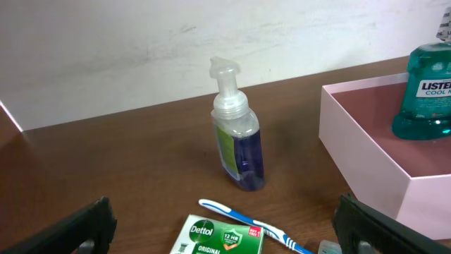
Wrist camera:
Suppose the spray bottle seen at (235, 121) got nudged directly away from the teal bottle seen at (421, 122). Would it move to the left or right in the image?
Left
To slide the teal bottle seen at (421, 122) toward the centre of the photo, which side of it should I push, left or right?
Right
